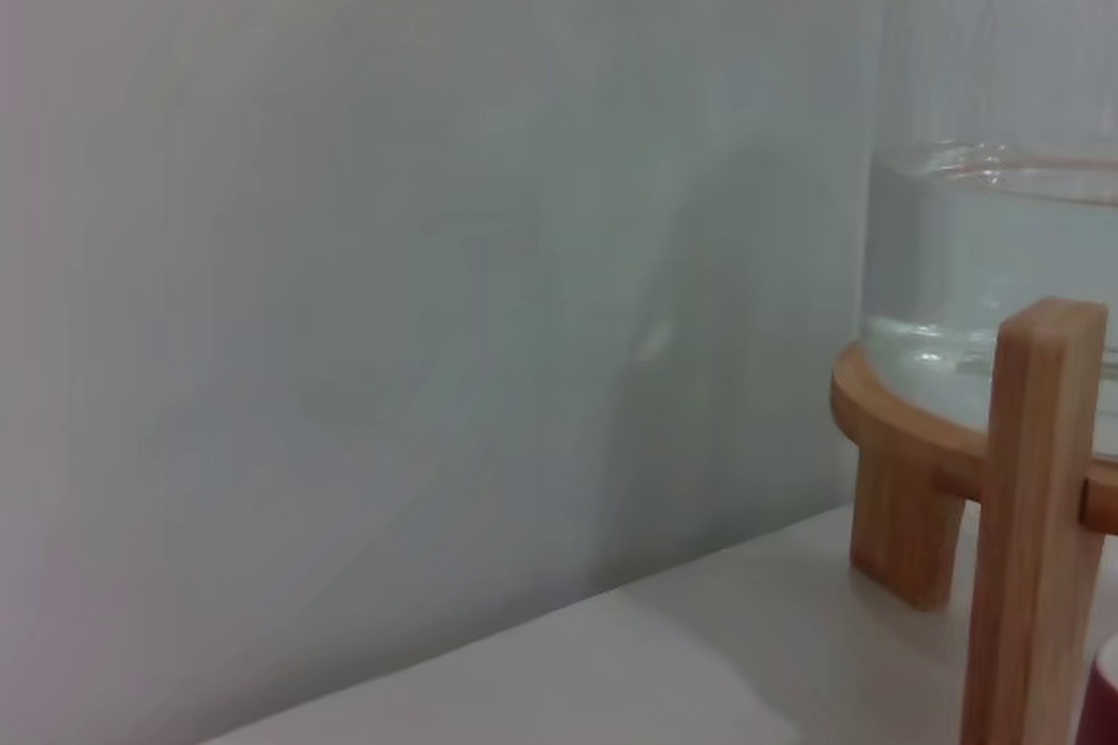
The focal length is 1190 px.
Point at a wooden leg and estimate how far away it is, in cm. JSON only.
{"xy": [905, 536], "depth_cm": 42.1}
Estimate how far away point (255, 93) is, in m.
0.313
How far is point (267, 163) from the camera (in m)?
0.319
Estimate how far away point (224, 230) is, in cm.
31.6
